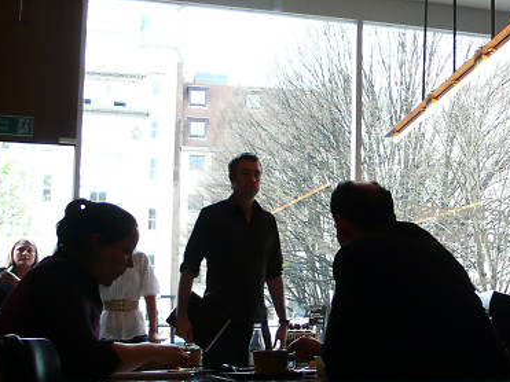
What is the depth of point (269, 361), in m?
2.295
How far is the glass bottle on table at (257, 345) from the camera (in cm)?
291.2
